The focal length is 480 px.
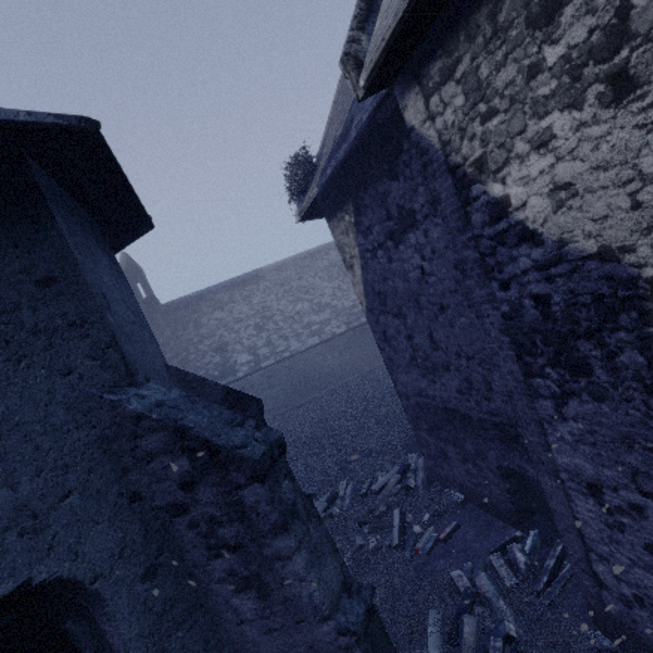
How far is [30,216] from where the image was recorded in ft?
14.7

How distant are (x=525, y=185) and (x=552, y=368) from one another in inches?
66.4

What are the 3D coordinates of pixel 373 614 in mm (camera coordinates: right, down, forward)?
(497, 3005, 4745)

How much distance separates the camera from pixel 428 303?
303 inches

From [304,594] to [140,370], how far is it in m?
2.78

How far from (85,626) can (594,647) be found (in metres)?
5.40

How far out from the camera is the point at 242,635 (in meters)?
4.50

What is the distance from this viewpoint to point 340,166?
8.93 m

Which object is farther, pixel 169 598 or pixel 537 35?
pixel 169 598

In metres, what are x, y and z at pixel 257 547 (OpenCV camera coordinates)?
(-0.62, 2.03, 4.32)

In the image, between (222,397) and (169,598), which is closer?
(169,598)

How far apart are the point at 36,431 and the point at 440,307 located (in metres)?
5.42

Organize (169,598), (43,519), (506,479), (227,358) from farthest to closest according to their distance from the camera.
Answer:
(227,358) > (506,479) > (169,598) > (43,519)

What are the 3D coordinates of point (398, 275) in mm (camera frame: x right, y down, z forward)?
(1308, -881, 8381)

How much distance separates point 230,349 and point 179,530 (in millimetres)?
26767

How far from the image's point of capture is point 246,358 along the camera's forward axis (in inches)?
1184

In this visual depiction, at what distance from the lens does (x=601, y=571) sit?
186 inches

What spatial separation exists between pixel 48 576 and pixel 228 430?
5.56 feet

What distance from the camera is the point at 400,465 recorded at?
12599mm

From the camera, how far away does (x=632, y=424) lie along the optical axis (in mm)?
3523

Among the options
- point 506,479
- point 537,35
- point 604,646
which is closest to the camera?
point 537,35

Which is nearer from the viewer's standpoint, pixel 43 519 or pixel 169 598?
pixel 43 519

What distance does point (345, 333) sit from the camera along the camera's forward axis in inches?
1203
